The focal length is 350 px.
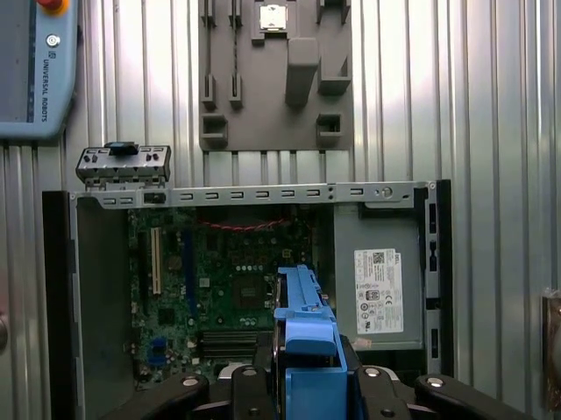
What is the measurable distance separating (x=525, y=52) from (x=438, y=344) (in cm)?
42.5

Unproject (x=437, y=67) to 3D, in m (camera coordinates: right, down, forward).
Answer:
(0.216, -0.202, 0.473)

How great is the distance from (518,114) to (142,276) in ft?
1.825

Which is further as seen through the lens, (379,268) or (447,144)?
(447,144)

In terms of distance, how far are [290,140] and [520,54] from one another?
0.339 meters

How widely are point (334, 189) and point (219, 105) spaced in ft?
0.798

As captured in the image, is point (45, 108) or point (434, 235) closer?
point (434, 235)

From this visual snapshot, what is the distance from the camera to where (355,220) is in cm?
31.6

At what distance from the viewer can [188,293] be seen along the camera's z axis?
455 mm

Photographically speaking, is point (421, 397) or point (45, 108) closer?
point (421, 397)

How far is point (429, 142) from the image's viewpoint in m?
0.474

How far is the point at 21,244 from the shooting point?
0.477 meters

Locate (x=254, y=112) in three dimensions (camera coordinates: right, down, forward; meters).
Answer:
(-0.035, -0.138, 0.466)

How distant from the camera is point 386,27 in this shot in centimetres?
47.2

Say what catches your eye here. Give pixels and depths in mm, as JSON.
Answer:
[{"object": "grey fixture", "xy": [273, 79], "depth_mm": 465}, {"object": "white sticker", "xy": [377, 280], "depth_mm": 317}, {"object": "blue rail", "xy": [304, 319], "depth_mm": 132}]

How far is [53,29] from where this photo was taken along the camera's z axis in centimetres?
43.8

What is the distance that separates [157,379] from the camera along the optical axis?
0.458 m

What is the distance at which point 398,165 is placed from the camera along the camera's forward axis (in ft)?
1.556
